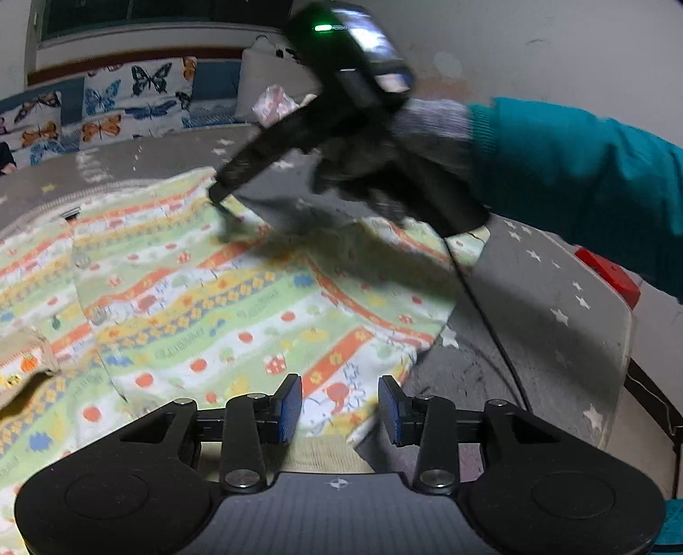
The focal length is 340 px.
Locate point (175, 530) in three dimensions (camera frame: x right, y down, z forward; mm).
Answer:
(-28, 41, 38)

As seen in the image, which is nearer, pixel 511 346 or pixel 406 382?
pixel 406 382

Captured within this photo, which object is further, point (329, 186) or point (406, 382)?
point (329, 186)

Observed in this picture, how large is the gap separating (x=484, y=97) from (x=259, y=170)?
5.713 ft

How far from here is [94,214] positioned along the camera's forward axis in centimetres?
26.2

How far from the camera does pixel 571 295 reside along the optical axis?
0.350 m

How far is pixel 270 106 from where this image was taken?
1.742 feet

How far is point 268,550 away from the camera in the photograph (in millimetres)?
38

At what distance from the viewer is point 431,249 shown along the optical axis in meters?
0.327

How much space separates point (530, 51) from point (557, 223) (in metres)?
1.664

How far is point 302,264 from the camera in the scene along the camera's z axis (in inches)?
9.88

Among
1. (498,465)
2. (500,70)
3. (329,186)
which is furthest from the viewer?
(500,70)

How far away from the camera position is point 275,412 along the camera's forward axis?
97 millimetres

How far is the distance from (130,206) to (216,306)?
18.2cm

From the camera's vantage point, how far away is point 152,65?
1.248m

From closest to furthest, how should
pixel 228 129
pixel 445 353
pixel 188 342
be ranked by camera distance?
pixel 188 342, pixel 445 353, pixel 228 129

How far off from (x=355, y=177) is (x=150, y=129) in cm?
162.4

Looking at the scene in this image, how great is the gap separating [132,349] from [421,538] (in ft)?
0.585

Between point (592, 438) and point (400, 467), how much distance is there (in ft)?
0.555

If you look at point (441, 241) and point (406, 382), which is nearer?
point (406, 382)

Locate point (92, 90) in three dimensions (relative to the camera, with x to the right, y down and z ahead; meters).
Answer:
(-1.205, -0.947, 1.095)

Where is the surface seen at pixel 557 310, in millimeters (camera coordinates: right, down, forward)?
(235, 32, 308)

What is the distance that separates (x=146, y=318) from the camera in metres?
0.184
